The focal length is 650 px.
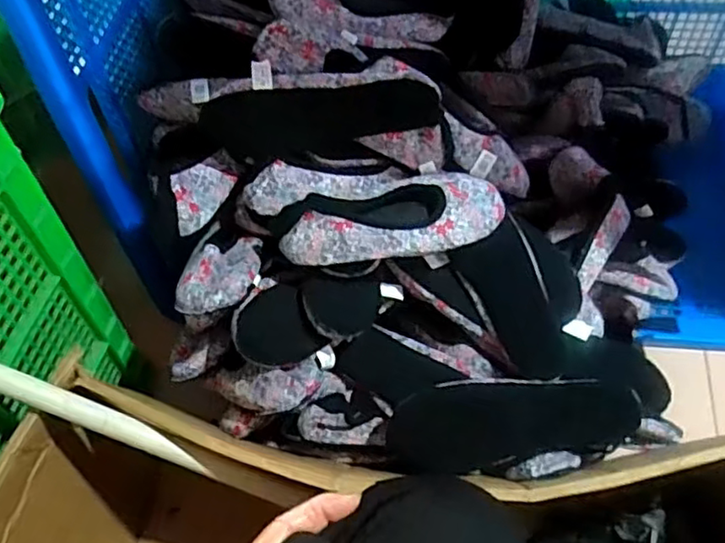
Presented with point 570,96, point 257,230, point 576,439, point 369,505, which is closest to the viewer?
point 369,505

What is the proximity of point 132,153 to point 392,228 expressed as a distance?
0.371m

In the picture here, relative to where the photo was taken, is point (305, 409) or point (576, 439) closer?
point (576, 439)

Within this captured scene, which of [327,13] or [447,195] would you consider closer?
[447,195]

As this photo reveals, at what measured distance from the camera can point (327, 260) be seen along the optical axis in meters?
0.719

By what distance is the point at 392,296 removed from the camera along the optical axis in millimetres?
782

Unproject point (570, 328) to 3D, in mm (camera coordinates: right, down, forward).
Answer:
(267, 73, 829)

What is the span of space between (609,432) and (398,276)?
0.948 ft

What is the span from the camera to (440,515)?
46.6cm

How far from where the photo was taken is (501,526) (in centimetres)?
46.7

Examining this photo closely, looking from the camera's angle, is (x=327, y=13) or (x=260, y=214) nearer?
(x=260, y=214)

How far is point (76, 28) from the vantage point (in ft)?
2.358

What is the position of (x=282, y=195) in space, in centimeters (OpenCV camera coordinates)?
(-9.3, -8.8, 74.6)

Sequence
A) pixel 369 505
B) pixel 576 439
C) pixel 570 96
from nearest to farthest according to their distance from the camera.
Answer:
pixel 369 505 < pixel 576 439 < pixel 570 96

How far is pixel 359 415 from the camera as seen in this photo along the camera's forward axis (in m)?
0.745

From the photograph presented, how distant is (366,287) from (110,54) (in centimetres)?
42.7

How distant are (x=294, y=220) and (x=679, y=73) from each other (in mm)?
730

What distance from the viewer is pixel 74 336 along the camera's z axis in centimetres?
77.3

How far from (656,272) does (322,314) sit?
17.16 inches

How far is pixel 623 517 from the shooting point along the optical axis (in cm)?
72.5

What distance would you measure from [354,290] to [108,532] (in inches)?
15.88

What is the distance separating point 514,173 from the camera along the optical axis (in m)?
0.830

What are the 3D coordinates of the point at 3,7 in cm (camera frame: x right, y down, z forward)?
(-33.5, -24.7, 60.4)
